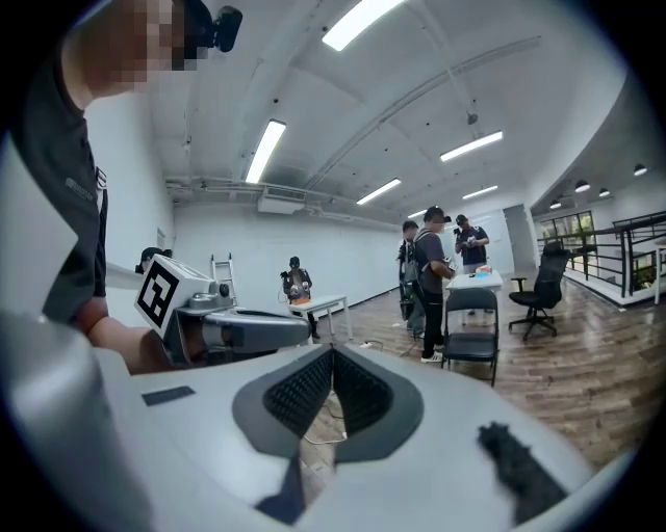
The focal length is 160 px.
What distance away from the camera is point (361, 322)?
3.22 metres

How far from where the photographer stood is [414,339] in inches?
81.53

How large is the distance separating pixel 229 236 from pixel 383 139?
149.29 inches

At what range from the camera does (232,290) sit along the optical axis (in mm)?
2937

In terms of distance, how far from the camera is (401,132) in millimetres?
2349

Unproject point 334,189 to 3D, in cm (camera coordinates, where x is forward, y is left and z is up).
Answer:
(422.8, 4.7, 222.9)

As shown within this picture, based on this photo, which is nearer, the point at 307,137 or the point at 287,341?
the point at 287,341

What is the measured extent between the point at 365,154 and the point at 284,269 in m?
3.21

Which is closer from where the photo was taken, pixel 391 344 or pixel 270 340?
pixel 270 340

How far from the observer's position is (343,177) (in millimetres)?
3713

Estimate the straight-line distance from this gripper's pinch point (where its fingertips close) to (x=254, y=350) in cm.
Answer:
8.3

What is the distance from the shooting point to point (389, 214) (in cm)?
574.2

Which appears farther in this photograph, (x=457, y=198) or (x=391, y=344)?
(x=457, y=198)

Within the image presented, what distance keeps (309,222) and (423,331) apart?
3.56 metres

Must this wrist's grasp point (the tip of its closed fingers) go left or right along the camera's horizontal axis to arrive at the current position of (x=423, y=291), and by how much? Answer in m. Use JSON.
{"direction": "right", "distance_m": 0.875}

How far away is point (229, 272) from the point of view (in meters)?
2.95

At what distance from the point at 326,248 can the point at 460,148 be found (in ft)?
12.22

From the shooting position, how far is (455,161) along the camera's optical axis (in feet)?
10.53

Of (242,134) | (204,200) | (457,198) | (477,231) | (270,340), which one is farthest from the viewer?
(457,198)

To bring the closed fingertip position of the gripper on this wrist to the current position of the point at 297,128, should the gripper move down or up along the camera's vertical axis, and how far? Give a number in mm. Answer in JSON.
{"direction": "up", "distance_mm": 2242}

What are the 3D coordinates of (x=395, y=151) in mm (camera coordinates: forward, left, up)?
(2917, -1337, 2602)

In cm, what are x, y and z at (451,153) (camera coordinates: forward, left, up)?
(197.5, -197.2, 196.0)

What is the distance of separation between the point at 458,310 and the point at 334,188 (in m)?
4.14

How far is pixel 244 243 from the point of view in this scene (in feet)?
10.35

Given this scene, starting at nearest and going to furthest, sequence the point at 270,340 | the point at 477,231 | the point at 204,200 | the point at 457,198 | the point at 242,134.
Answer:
the point at 270,340, the point at 242,134, the point at 477,231, the point at 204,200, the point at 457,198

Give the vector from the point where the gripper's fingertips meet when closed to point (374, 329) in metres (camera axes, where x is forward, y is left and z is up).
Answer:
(2.639, -0.708, -1.114)

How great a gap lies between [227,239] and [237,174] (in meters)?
1.37
